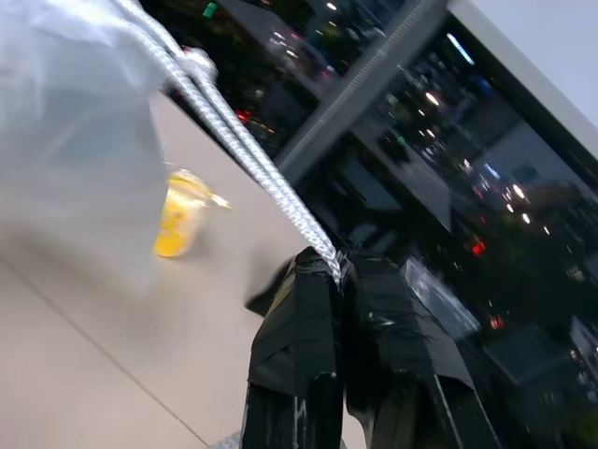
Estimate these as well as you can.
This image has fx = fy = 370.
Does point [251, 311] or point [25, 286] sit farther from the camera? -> Point [251, 311].
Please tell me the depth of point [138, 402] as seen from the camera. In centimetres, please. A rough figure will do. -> Around 29 centimetres.
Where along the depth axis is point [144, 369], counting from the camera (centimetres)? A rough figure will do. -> Around 31 centimetres.
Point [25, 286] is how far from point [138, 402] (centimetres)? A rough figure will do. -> Around 13 centimetres.
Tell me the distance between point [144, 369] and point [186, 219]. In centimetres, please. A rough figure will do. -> Around 14 centimetres.
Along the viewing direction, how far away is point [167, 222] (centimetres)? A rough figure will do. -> Around 36 centimetres.
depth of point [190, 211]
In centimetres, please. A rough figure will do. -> Around 36 centimetres.
